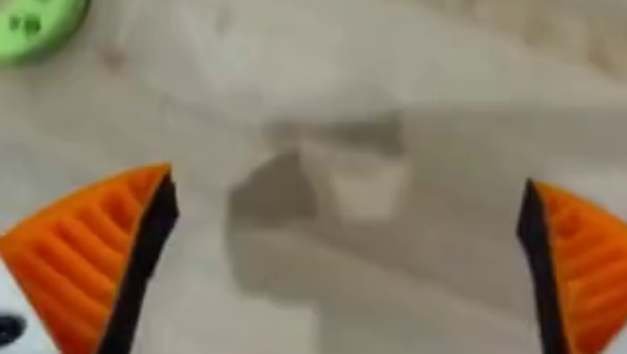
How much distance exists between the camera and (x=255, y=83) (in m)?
0.36

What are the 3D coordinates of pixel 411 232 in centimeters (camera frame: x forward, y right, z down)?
(36.3, 5.1, 2.8)

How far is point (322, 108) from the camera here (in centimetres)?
36.1

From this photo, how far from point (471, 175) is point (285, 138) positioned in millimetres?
97

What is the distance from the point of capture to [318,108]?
0.36 meters

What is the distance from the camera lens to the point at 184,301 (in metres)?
0.37

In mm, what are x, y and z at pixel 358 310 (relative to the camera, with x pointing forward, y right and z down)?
(366, 23, 69)

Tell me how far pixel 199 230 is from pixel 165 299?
4.0 centimetres

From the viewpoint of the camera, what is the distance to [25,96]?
36.8cm

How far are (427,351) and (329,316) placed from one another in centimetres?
5.3

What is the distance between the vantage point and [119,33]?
36.4cm

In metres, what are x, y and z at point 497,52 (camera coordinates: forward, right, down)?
(0.356, 0.095, -0.064)

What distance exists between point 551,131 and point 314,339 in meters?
0.16

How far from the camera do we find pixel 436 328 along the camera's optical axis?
36.5cm

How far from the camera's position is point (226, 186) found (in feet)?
1.20

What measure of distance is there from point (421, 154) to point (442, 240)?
4.6 cm

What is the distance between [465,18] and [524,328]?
16.2cm

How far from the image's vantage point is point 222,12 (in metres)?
0.36
